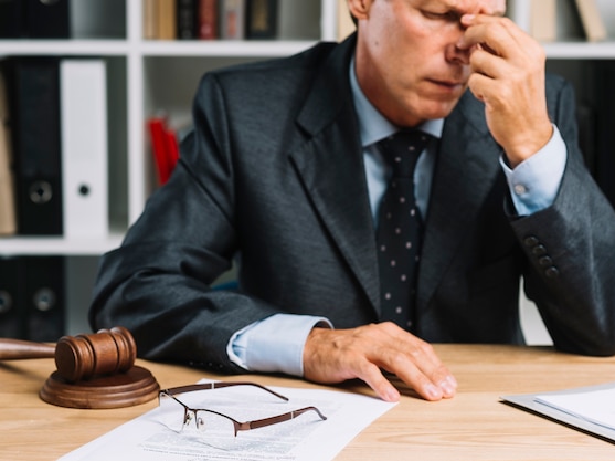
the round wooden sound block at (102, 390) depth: 5.3ft
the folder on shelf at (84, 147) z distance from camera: 8.6ft
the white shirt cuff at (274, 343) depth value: 5.7ft
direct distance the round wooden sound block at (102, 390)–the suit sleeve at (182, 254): 1.3ft
